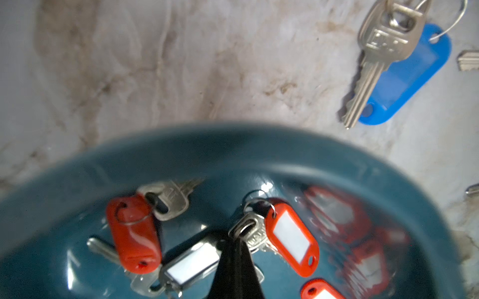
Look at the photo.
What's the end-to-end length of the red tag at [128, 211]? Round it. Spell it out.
Four centimetres.
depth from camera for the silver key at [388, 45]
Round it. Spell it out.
Seven centimetres.
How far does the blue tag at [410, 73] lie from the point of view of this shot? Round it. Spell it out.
Eight centimetres.
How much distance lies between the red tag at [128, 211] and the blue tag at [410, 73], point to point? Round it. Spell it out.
Fifteen centimetres.
